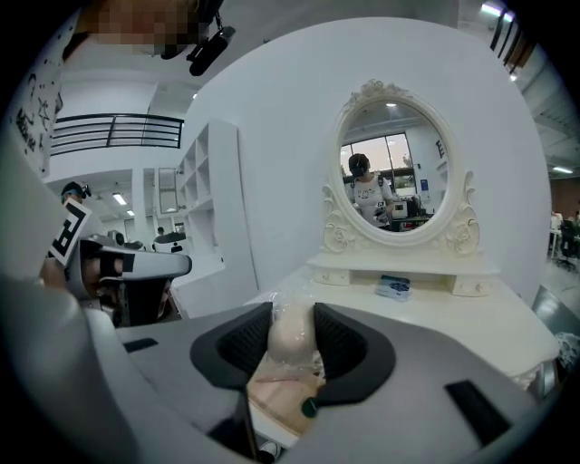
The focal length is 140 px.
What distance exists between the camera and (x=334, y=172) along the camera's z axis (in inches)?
21.48

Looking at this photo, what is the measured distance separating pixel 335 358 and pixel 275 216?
82.0 cm

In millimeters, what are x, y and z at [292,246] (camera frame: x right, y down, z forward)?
(-2, 72, 815)

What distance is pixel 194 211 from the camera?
120.6 cm

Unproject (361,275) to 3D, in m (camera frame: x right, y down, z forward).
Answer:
(0.283, 0.170, 0.519)

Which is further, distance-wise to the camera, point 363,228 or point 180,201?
point 180,201

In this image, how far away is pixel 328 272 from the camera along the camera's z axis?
51.9 cm

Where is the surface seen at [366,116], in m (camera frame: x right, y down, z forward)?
(0.317, -0.508, 0.434)

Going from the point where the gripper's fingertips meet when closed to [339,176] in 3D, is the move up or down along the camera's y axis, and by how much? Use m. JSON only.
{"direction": "up", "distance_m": 0.304}

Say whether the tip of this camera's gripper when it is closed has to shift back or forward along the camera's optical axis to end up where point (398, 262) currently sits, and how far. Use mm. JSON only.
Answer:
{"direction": "forward", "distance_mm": 318}

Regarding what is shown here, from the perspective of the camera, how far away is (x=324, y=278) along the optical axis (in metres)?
0.527

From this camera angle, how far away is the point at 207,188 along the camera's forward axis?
100.7cm

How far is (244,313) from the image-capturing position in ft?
0.282

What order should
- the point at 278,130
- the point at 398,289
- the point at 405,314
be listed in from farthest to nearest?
the point at 278,130, the point at 398,289, the point at 405,314

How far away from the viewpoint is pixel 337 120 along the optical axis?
1.572 ft

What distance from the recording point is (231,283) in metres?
0.926

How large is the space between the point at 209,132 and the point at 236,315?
1.172 m

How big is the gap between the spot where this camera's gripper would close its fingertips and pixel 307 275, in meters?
0.558

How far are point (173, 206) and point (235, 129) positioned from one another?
3.653 feet

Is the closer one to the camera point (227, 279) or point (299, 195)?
point (299, 195)

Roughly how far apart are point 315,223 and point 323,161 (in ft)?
1.004

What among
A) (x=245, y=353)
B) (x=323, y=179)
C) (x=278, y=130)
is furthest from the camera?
(x=278, y=130)

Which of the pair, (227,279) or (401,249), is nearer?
(401,249)

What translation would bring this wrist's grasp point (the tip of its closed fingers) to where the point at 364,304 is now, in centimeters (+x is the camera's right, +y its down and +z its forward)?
(23.1, 16.5, 26.3)

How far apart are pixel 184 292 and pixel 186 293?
0.013 meters

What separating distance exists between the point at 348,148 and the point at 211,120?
0.990 meters

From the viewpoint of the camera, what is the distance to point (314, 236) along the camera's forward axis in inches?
28.03
